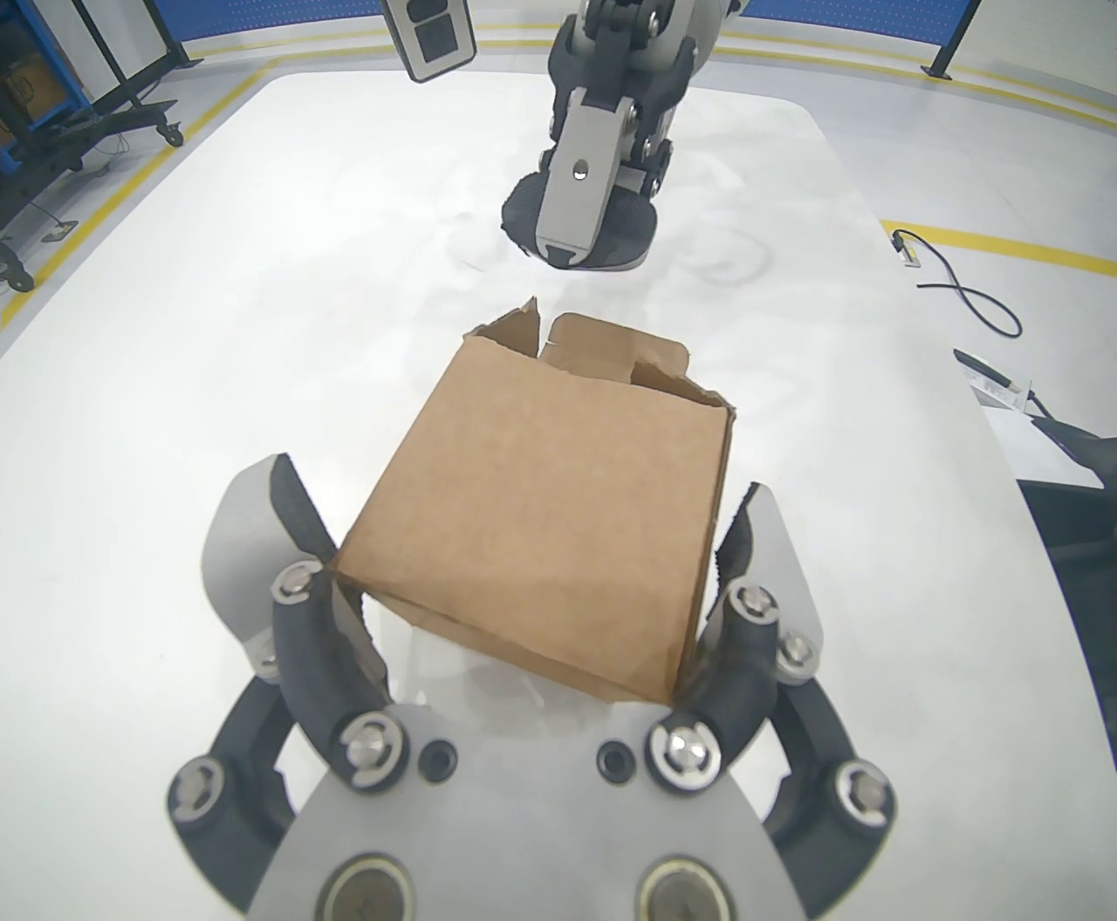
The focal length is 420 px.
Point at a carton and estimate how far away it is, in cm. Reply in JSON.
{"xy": [540, 508], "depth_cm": 9.7}
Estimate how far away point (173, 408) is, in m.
0.213
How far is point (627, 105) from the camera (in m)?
0.128
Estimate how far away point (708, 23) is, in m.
0.143
